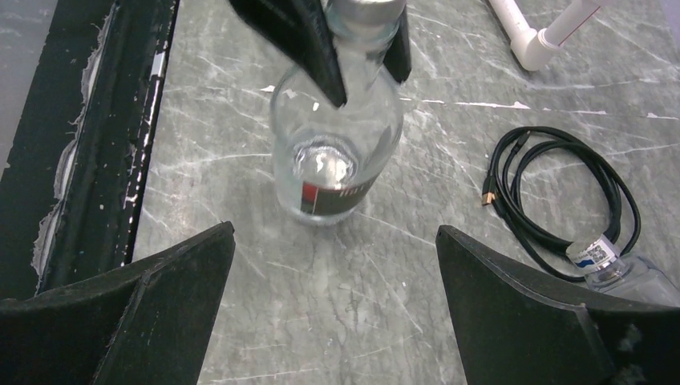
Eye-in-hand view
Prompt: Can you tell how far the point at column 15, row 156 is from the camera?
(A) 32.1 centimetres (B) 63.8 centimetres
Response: A

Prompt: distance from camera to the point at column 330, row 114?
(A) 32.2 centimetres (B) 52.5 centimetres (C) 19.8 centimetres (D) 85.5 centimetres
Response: C

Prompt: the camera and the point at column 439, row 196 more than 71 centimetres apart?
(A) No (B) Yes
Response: A

